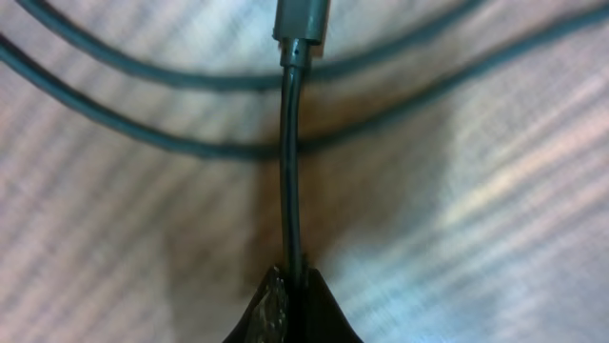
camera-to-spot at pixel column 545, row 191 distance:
9 cm
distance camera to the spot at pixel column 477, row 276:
10 cm
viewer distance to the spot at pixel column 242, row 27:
8 cm
